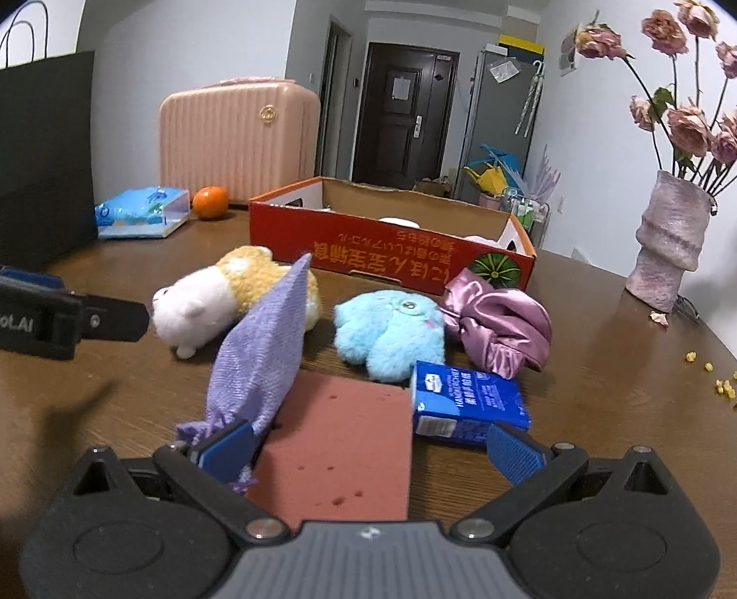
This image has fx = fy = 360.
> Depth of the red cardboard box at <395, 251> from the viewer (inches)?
Close to 15.0 inches.
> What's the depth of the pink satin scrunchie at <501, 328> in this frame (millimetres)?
It's about 251 millimetres away.
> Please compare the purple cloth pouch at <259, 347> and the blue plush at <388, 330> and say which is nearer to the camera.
Should be the purple cloth pouch.
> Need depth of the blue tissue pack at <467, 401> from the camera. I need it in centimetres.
Estimated at 20.5 centimetres.
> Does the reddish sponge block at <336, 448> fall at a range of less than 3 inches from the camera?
no
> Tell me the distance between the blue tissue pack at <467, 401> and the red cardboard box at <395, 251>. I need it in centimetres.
21.1 centimetres
